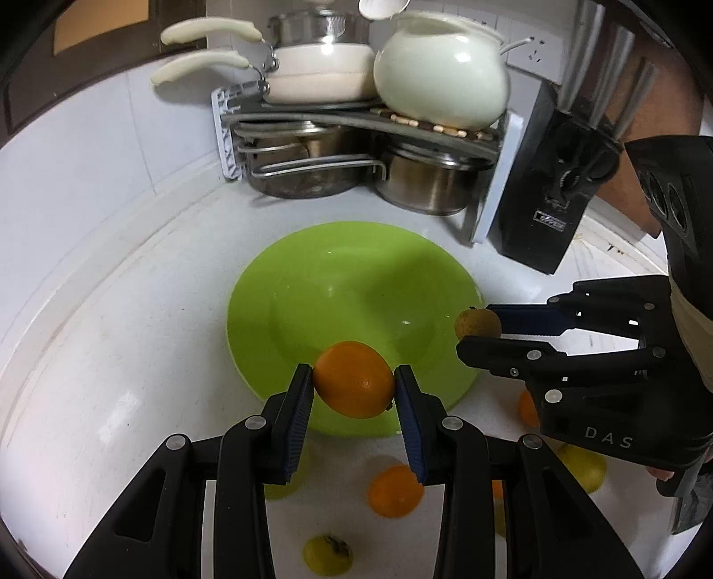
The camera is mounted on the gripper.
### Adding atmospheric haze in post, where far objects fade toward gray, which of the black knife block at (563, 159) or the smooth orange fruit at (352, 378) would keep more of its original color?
the smooth orange fruit

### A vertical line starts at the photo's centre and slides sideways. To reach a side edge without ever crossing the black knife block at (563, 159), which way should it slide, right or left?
left

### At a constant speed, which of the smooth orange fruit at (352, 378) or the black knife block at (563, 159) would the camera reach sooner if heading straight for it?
the smooth orange fruit

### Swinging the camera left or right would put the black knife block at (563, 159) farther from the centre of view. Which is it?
left

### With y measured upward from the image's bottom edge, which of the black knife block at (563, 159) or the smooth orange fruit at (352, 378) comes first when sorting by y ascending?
the smooth orange fruit

